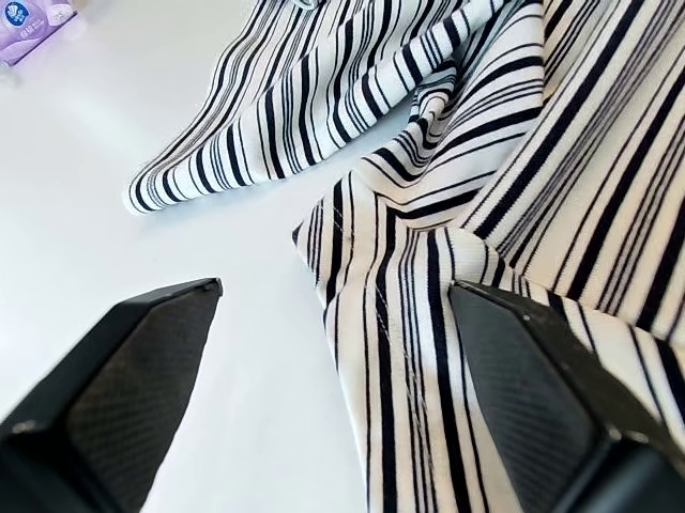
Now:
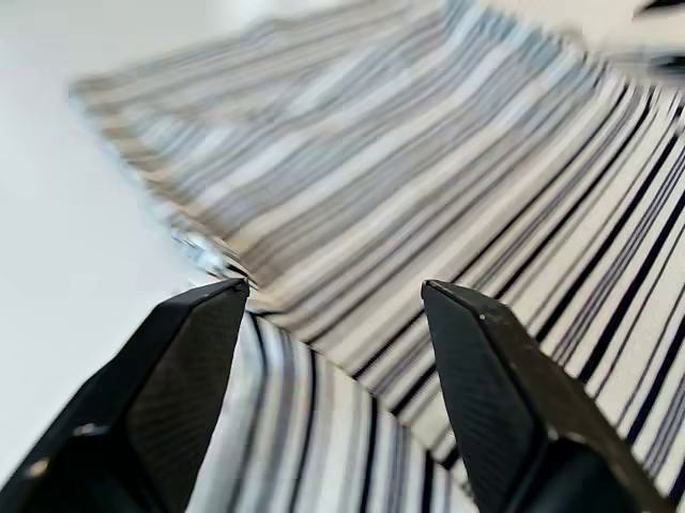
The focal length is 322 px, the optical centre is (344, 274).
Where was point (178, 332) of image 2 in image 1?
on the gripper
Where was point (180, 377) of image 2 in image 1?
on the gripper
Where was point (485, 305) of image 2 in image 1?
on the gripper
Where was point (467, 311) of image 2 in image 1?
on the gripper
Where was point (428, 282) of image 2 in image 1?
on the gripper
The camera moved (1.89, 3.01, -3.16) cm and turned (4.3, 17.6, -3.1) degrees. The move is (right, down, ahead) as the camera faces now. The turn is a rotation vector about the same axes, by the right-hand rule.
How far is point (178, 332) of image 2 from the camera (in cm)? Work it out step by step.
Match in image 1: it moves with the camera, so can't triangulate
Estimated depth ≈ 6.3 cm
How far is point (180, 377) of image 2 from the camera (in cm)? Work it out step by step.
Match in image 1: it moves with the camera, so can't triangulate
Estimated depth ≈ 6.3 cm
